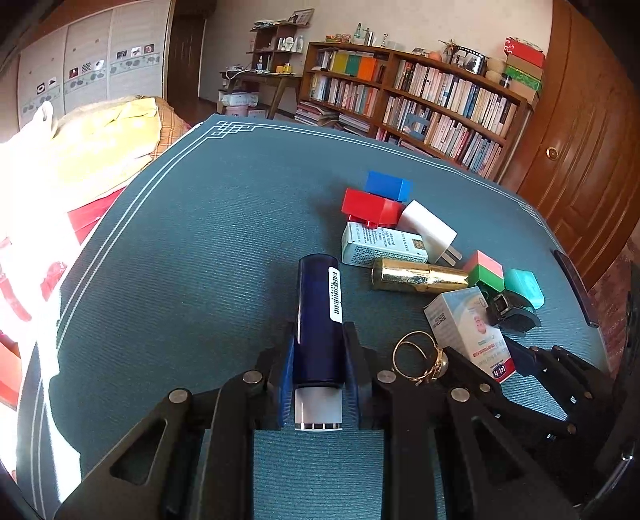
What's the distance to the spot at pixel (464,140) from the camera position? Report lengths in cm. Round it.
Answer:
100
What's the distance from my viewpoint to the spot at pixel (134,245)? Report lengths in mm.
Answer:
159
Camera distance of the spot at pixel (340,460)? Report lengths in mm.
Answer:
96
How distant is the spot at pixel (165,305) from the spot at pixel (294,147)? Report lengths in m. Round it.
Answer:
0.27
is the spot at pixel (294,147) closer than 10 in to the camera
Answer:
nope
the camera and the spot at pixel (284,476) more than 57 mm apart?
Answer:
yep
